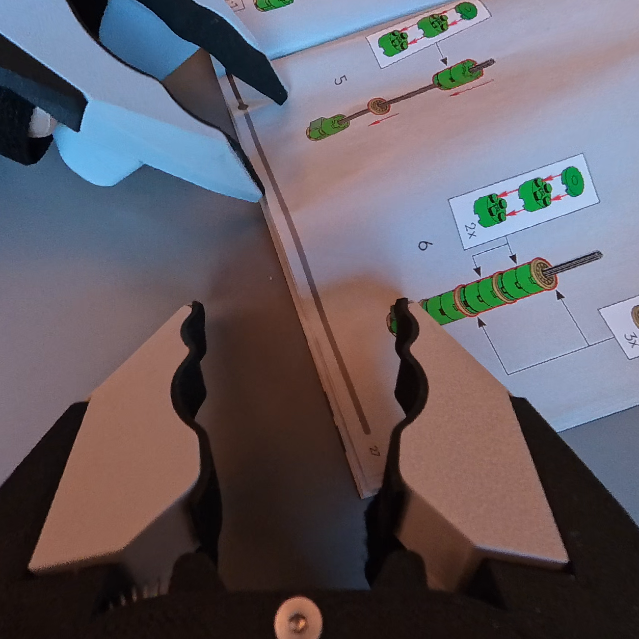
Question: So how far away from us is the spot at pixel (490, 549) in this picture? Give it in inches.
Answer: 2.4 inches

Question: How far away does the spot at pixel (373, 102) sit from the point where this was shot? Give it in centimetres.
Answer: 18.6 centimetres

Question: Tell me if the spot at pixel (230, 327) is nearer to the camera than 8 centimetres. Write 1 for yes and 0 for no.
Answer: 0

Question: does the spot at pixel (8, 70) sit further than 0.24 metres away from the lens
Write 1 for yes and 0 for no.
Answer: 0

